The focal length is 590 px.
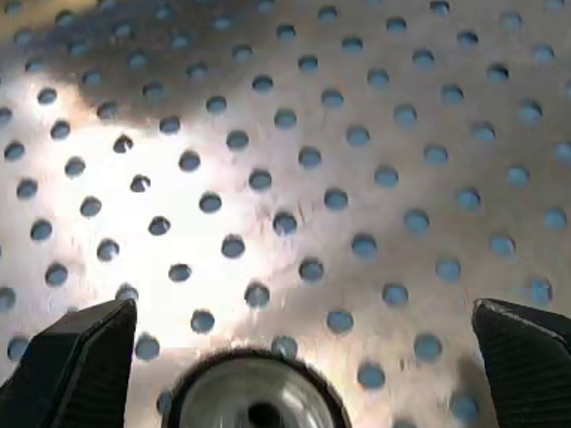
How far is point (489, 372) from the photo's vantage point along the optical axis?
0.340ft

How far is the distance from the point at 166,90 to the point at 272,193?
4.7 centimetres

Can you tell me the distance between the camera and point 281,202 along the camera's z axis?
15.4cm

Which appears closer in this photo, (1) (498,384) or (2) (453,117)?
(1) (498,384)

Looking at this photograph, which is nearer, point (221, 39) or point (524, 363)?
point (524, 363)

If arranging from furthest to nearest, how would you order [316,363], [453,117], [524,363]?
[453,117], [316,363], [524,363]

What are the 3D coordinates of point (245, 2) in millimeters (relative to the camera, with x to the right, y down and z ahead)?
(-13, -66, 190)

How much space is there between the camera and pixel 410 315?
0.138 metres

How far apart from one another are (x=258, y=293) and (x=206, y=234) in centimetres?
2.1

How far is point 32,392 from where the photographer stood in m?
0.066

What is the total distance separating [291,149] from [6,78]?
0.091 meters

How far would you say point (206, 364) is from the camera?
107 mm

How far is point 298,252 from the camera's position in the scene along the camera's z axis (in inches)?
5.77

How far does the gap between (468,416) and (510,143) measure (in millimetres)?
75

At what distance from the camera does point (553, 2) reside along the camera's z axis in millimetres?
187

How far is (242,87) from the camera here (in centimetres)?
17.3

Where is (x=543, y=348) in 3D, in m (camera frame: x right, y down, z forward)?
(0.036, 0.019, 0.084)

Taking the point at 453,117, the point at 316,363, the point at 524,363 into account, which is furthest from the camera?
the point at 453,117

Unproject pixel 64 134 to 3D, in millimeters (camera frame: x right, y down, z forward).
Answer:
(-64, -23, 167)

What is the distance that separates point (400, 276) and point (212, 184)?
0.177ft

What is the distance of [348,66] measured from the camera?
0.176m

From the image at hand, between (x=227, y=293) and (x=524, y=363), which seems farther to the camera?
(x=227, y=293)
